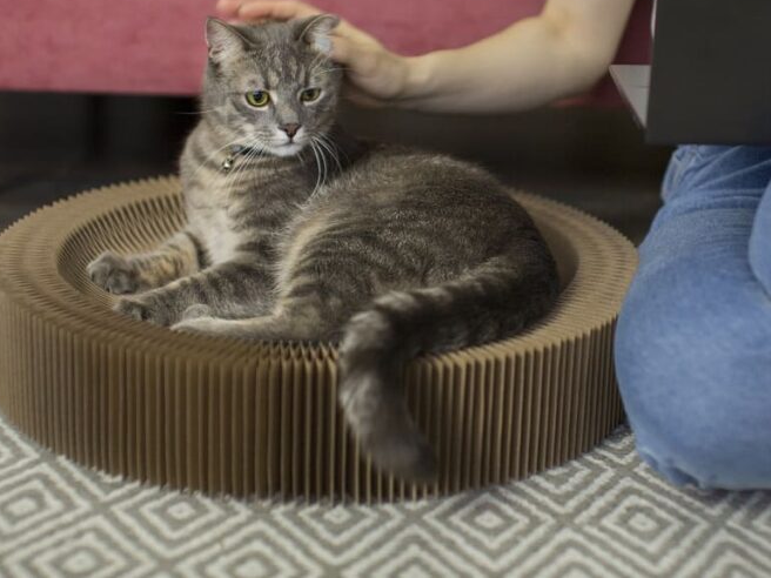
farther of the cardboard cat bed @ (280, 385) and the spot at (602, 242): the spot at (602, 242)
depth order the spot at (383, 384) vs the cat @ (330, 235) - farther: the cat @ (330, 235)
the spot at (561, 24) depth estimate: 5.4 ft
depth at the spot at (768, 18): 3.9 ft
